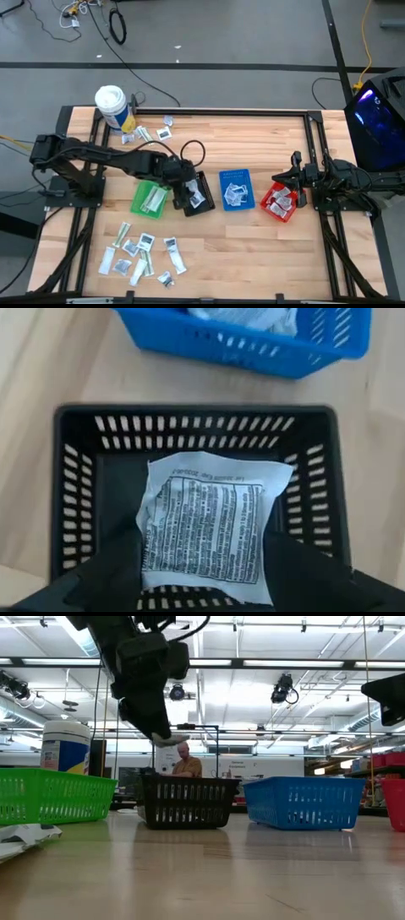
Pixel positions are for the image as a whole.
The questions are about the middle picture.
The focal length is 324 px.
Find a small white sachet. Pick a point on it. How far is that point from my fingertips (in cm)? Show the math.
Where the fingertips would meet: pixel (205, 546), depth ~ 11.0 cm
Small white sachet: pixel (205, 507), depth ~ 10.3 cm
Ahead = object depth - fingertip depth = 10.3 - 11.0 = -0.7 cm
Right of the fingertips ~ -0.1 cm
Down from the fingertips ~ -1.4 cm
Distance = sqrt(ahead**2 + right**2 + down**2) = sqrt((-0.7)**2 + (-0.1)**2 + (-1.4)**2) = 1.6 cm
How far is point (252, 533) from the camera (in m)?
0.10
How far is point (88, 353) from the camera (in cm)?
22.8
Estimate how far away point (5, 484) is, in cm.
21.2
